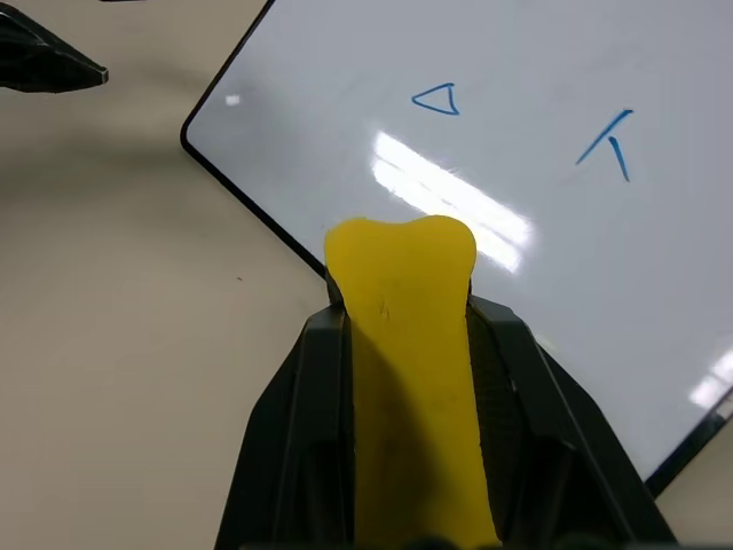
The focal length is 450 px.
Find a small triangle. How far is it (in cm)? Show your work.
Location: (436, 92)
Opposite edges: (417, 104), (453, 98)
Apparent span = √((453 - 417)² + (104 - 98)²) = 36 px
True span ≈ 1.3 cm
Distance = focal length · true span / apparent span = 450 · 1.3 / 36 = 16.2 cm
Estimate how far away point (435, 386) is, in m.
0.088
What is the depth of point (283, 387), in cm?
7.1
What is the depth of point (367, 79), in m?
0.178
